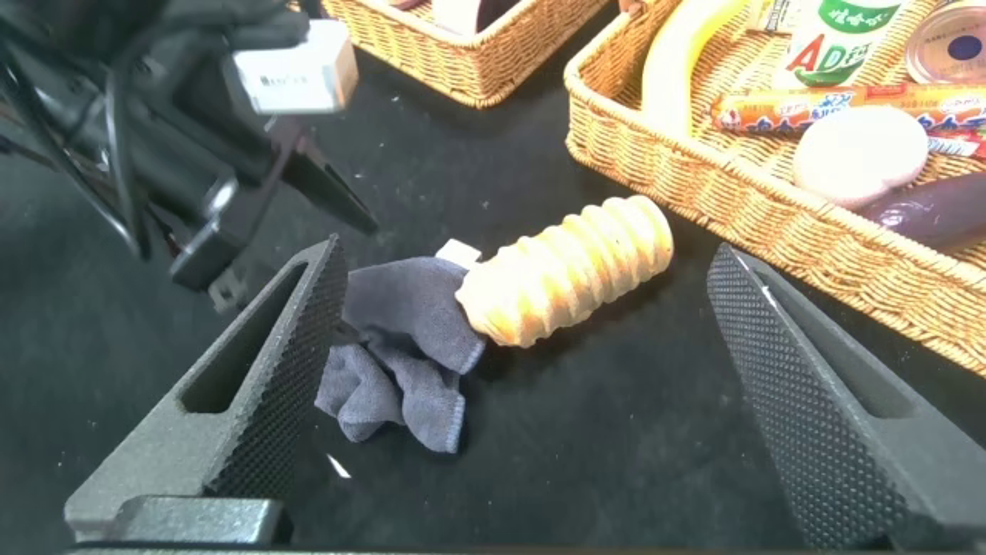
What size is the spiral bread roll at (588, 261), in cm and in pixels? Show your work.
Real size ≈ 13.7 cm
Edge pixels: (469, 318), (667, 225)
Size in pixels = √((667 − 469)² + (318 − 225)²) = 219 px
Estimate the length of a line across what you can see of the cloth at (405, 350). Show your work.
Real size ≈ 10.1 cm
Edge pixels: (387, 421), (431, 257)
Size in pixels = √((431 − 387)² + (421 − 257)²) = 170 px
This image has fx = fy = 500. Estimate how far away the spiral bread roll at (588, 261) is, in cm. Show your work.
Distance from the camera = focal length × real size / size in pixels = 500 × 13.7 / 219 = 31.3 cm
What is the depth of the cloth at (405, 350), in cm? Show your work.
Distance from the camera = focal length × real size / size in pixels = 500 × 10.1 / 170 = 29.7 cm
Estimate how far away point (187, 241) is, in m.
0.238
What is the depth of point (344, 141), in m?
0.447
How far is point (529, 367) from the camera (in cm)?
31.6
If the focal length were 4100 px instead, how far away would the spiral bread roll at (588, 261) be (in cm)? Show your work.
Distance from the camera = focal length × real size / size in pixels = 4100 × 13.7 / 219 = 256.5 cm
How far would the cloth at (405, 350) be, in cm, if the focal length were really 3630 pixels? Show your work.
Distance from the camera = focal length × real size / size in pixels = 3630 × 10.1 / 170 = 215.7 cm
